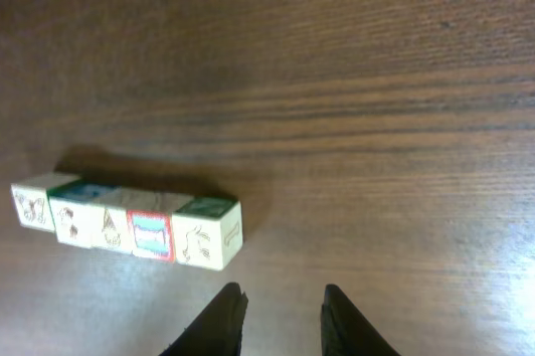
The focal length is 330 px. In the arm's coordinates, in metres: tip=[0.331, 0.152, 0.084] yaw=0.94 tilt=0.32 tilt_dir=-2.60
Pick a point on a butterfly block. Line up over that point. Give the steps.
Butterfly block: at (207, 220)
Spot straight below the gripper: (330, 195)
Error right in the picture ≈ -0.060 m
Error up in the picture ≈ -0.011 m
Picture right, in the arm's axes = (cos(yaw), sin(yaw)) = (cos(0.94), sin(0.94)) = (0.590, 0.808)
Picture up, in the arm's axes = (-sin(yaw), cos(yaw)) = (-0.808, 0.590)
Move = error right × picture right + error up × picture up = -0.060 × (0.590, 0.808) + (-0.011) × (-0.808, 0.590) = (-0.027, -0.055) m
Goal = tip + move = (0.331, 0.152) + (-0.027, -0.055) = (0.304, 0.097) m
Distance to move = √((-0.027)² + (-0.055)²) = 0.061 m
Lined up before the move (within 0.02 m)? 0.061 ≥ 0.02, so no
